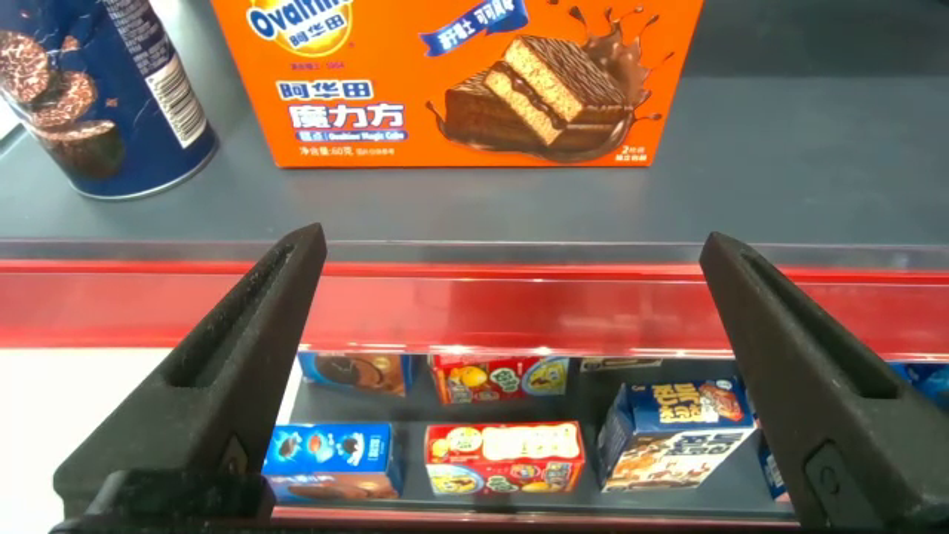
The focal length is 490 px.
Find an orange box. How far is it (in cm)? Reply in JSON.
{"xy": [463, 82], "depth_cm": 20.0}
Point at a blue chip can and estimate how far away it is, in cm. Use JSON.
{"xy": [97, 91], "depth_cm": 18.8}
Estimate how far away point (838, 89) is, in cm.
26.4
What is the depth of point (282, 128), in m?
0.221
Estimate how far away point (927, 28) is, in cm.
30.4
